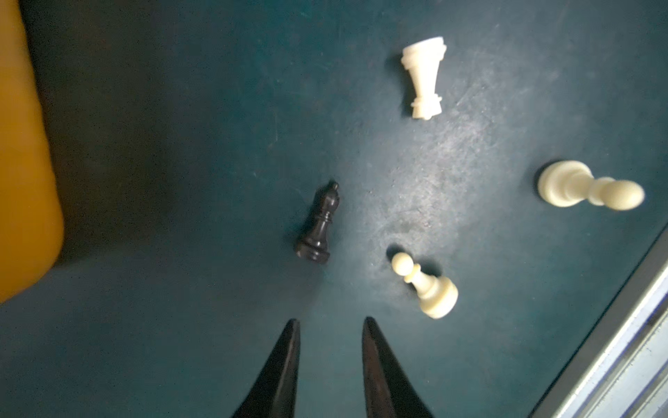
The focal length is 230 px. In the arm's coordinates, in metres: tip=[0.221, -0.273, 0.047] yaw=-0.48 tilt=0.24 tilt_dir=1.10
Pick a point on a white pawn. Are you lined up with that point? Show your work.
White pawn: pixel (437, 291)
Spot straight below the gripper: (331, 284)
Gap right in the picture ≈ 0.053 m
Gap up in the picture ≈ 0.004 m
Picture right, in the arm's axes = (cos(yaw), sin(yaw)) = (cos(-0.48), sin(-0.48)) = (0.887, -0.462)
Picture up, in the arm's axes = (-sin(yaw), cos(yaw)) = (0.462, 0.887)
Move = gap right × picture right + gap up × picture up = 0.053 × (0.887, -0.462) + 0.004 × (0.462, 0.887) = (0.049, -0.021) m
New position = tip + move = (0.221, -0.273) + (0.049, -0.021) = (0.270, -0.294) m
Distance to move = √(0.049² + (-0.021)²) = 0.053 m
Lined up (within 0.02 m)? 0.053 ≥ 0.02, so no
